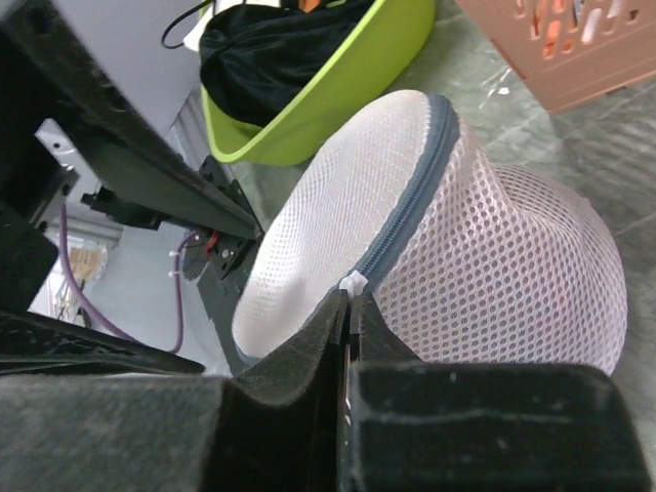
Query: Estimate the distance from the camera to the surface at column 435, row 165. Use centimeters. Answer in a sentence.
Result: The surface at column 435, row 165 has a depth from the camera of 16.2 cm.
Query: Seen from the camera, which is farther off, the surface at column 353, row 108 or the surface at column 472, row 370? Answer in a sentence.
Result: In terms of distance to the camera, between the surface at column 353, row 108 and the surface at column 472, row 370 the larger belongs to the surface at column 353, row 108.
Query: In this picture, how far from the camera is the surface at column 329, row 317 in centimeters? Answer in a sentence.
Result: The distance between the lens and the surface at column 329, row 317 is 11.4 cm.
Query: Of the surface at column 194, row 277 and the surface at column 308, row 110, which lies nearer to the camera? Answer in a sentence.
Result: Of the surface at column 194, row 277 and the surface at column 308, row 110, the camera is closer to the surface at column 308, row 110.
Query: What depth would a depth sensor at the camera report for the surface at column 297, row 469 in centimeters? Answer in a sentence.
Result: The surface at column 297, row 469 sits 5.6 cm from the camera.
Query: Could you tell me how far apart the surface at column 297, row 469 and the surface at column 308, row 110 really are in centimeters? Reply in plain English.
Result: Straight-line distance, the surface at column 297, row 469 to the surface at column 308, row 110: 36.5 cm.
